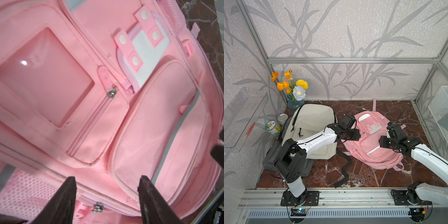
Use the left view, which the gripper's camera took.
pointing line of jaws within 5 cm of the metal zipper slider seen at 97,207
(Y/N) N
